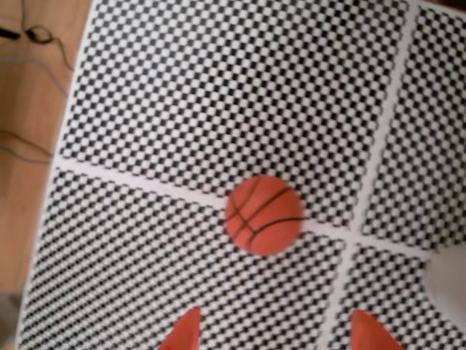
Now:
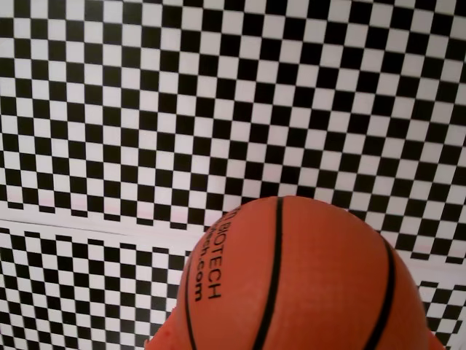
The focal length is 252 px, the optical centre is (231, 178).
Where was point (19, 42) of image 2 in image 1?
[161, 96]
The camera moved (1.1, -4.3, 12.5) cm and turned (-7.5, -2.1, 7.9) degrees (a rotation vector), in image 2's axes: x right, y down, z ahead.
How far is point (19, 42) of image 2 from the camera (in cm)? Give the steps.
Match in image 1: (161, 96)
Lens distortion: small
Without the rotation = (161, 96) rotated by (7.5, 2.1, -7.9) degrees = (154, 69)
Shift in x = 154 − 19 = 135 px
Pixels from centre = 154 − 231 = -77 px
Depth = (focal length × move right − pixels from centre × move ahead) ÷ shift = (252 × 1.1 − (-77) × 12.5) ÷ 135 = (277.2 − (-962.5)) ÷ 135 = 1239.7 ÷ 135 = 9.2 cm
